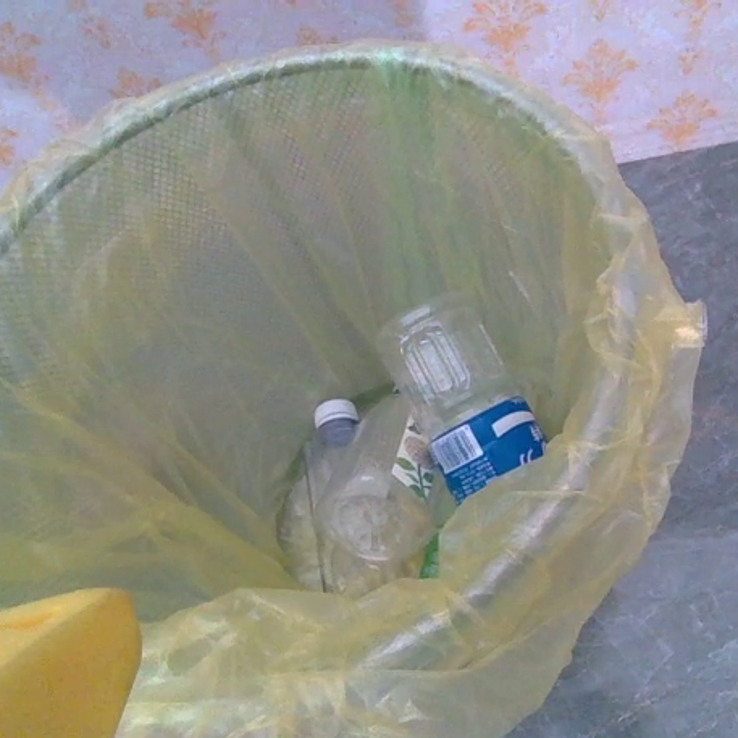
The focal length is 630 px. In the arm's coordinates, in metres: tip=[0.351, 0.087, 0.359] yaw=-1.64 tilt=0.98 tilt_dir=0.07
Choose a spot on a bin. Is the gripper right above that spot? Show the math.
Bin: pixel (170, 243)
Where the gripper would land: (514, 665)
Gap right in the image ≈ -0.169 m
Gap up in the image ≈ 0.204 m
Image right, in the arm's axes = (cos(yaw), sin(yaw)) = (cos(-1.64), sin(-1.64)) = (-0.069, -0.998)
Image up, in the arm's axes = (-sin(yaw), cos(yaw)) = (0.998, -0.069)
Move = gap right × image right + gap up × image up = -0.169 × (-0.069, -0.998) + 0.204 × (0.998, -0.069) = (0.215, 0.155) m
New position = tip + move = (0.351, 0.087) + (0.215, 0.155) = (0.566, 0.242) m
Length of the move = √(0.215² + 0.155²) = 0.265 m
Lined up (within 0.02 m)? 0.265 ≥ 0.02, so no
